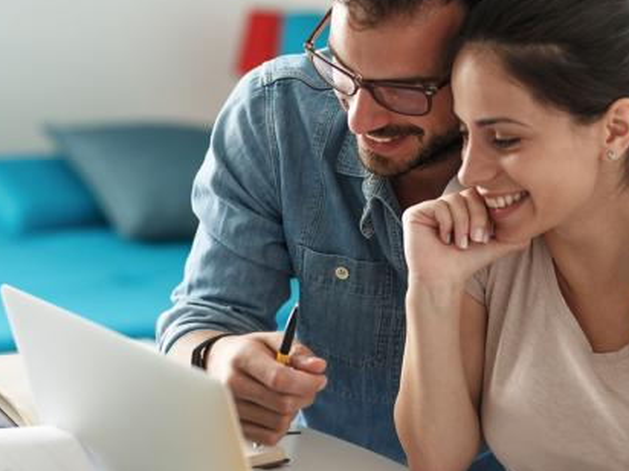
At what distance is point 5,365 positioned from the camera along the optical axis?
5.25 feet

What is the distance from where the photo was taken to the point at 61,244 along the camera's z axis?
328 cm

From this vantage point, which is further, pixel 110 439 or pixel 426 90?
pixel 426 90

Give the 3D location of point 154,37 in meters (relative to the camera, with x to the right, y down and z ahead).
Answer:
(-0.46, -0.57, 4.03)

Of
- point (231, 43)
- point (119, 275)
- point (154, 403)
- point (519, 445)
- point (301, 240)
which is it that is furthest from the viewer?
point (231, 43)

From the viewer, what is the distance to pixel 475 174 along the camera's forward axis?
4.34 ft

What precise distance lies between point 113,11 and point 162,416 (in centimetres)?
306

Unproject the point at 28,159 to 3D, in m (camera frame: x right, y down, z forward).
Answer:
(-0.73, -0.19, 3.57)

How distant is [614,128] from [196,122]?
2.96 meters

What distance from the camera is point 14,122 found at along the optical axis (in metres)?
3.92

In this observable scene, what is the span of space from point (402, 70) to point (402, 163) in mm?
124

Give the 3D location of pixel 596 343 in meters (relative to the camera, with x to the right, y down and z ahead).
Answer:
(0.29, 0.11, 1.43)

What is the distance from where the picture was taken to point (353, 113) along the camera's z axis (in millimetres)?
1453

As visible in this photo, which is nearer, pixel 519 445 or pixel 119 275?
pixel 519 445

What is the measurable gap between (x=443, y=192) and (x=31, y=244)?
1858 mm

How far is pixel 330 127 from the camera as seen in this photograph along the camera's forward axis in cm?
169

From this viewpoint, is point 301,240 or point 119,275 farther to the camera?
point 119,275

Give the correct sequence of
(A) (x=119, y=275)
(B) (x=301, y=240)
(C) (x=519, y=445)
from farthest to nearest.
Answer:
(A) (x=119, y=275) → (B) (x=301, y=240) → (C) (x=519, y=445)

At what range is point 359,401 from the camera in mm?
1714

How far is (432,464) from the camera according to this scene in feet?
4.50

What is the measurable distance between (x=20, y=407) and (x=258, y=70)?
1.90ft

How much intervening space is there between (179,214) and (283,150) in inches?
64.5

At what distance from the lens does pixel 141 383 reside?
1.03m
